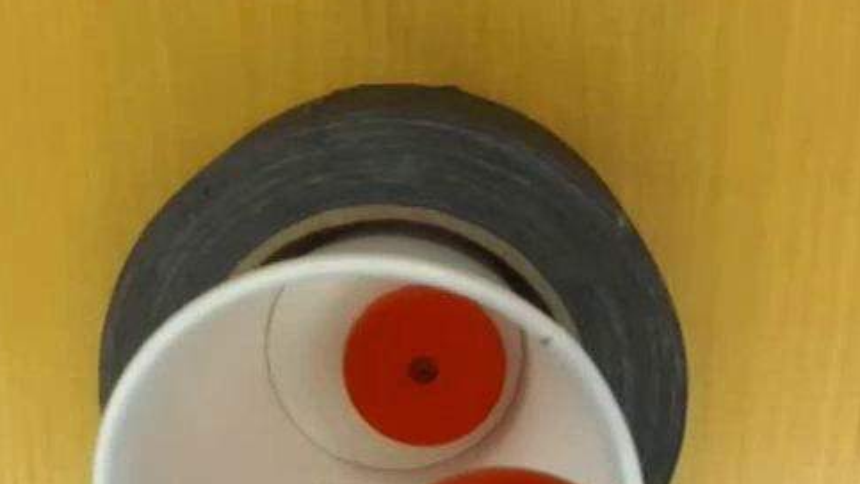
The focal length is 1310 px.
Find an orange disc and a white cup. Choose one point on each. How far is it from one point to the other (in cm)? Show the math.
Orange disc: pixel (422, 358), depth ≈ 26.6 cm
White cup: pixel (234, 433), depth ≈ 25.4 cm
Offset across the image ≈ 4.1 cm
Depth offset = 26.6 − 25.4 = 1.2 cm
Distance = √(offset across the image² + depth offset²) = √(4.1² + 1.2²) = 4.3 cm
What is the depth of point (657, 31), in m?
0.284
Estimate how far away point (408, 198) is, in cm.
25.5
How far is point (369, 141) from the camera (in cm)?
25.2
